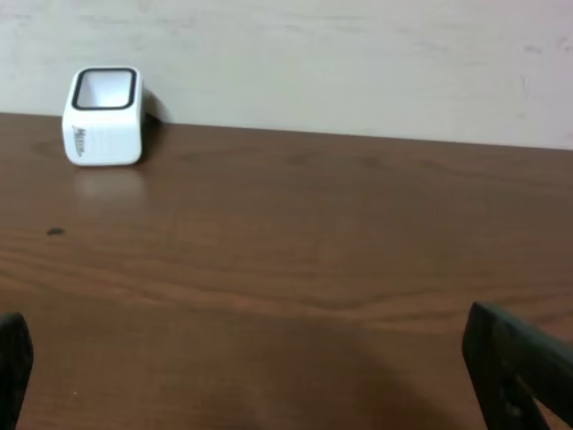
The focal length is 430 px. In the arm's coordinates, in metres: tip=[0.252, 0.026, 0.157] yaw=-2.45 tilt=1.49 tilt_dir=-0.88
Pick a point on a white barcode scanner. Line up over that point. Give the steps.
White barcode scanner: pixel (103, 112)
Spot straight below the gripper: below the image
Error right in the image ≈ -0.153 m
Error up in the image ≈ 0.395 m
Image right, in the arm's axes = (cos(yaw), sin(yaw)) = (cos(-2.45), sin(-2.45)) = (-0.770, -0.638)
Image up, in the arm's axes = (-sin(yaw), cos(yaw)) = (0.638, -0.770)
Move = error right × image right + error up × image up = -0.153 × (-0.770, -0.638) + 0.395 × (0.638, -0.770) = (0.370, -0.207) m
Target = tip + move = (0.252, 0.026) + (0.370, -0.207) = (0.622, -0.181) m
Distance to move = √(0.370² + (-0.207)²) = 0.424 m
Lined up before moving (within 0.02 m)? 0.424 ≥ 0.02, so no
